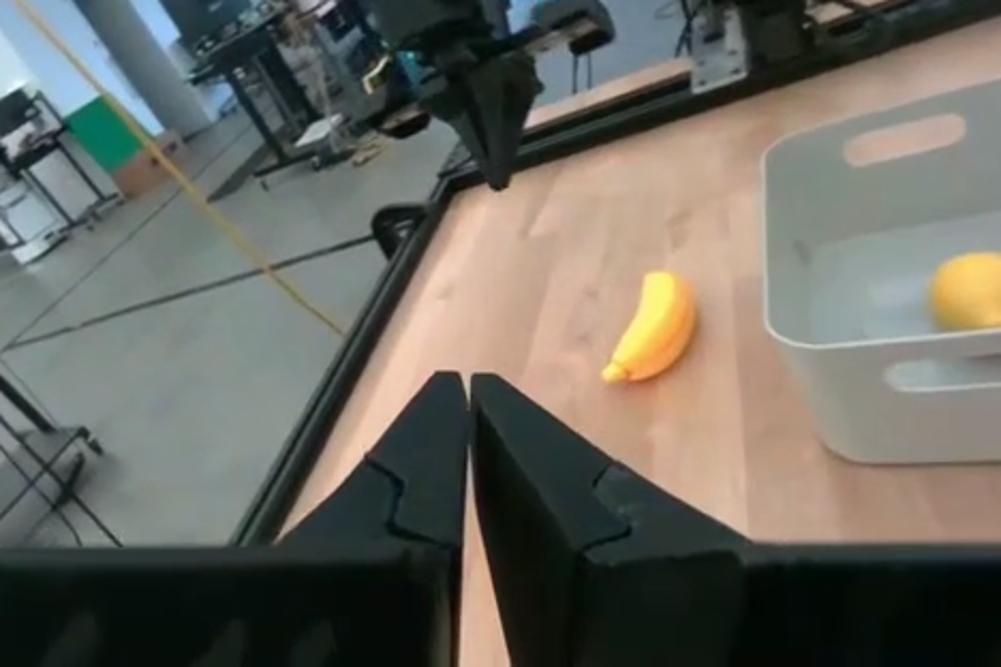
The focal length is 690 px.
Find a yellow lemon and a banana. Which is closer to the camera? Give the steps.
Yellow lemon: at (984, 285), depth ≈ 31.4 cm
Banana: at (655, 338), depth ≈ 41.4 cm
Depths: 31.4 < 41.4
Closer to the camera: yellow lemon
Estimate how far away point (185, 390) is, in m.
2.732
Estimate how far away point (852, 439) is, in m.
0.303
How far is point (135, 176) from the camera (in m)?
5.825
